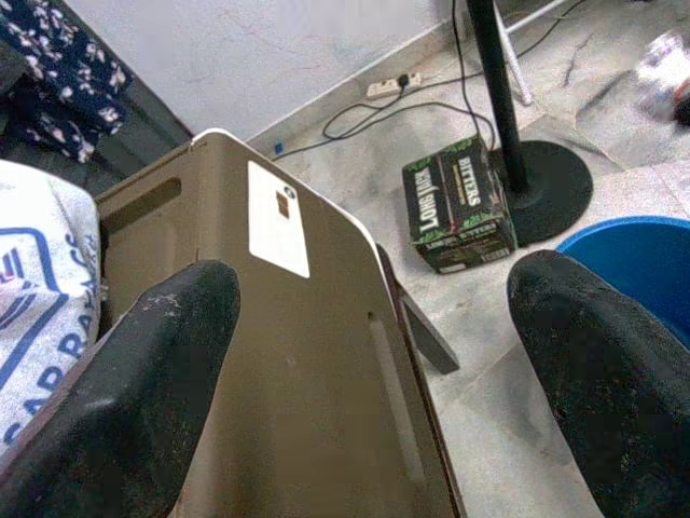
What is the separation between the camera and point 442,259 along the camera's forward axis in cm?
92.6

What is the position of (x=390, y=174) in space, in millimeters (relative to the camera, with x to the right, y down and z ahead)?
(119, -238, 1199)

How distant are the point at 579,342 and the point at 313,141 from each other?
1408mm

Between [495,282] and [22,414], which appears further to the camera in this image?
[495,282]

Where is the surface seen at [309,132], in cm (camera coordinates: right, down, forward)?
(-12.4, -42.8, 145.0)

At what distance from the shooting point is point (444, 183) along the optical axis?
91.4 centimetres

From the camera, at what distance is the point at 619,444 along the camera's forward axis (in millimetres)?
66

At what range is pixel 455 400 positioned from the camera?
2.759 feet

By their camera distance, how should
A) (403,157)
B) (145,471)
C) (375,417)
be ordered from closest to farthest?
(145,471) → (375,417) → (403,157)

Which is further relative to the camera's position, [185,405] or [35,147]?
[35,147]

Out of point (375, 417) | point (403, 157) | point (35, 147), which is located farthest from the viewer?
point (403, 157)

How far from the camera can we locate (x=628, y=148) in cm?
93.3

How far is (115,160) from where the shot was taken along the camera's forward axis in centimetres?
99.1

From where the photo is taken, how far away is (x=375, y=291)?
391 millimetres

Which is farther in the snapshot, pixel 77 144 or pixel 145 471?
pixel 77 144

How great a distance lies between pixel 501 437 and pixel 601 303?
802 mm

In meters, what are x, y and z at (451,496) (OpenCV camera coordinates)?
(0.077, 0.175, 0.325)

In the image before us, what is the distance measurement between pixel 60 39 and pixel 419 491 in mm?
1066

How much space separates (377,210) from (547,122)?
0.464 metres

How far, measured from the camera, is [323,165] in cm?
133.5

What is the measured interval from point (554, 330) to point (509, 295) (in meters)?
0.023

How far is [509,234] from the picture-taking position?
876mm

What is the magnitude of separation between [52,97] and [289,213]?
70.8 centimetres
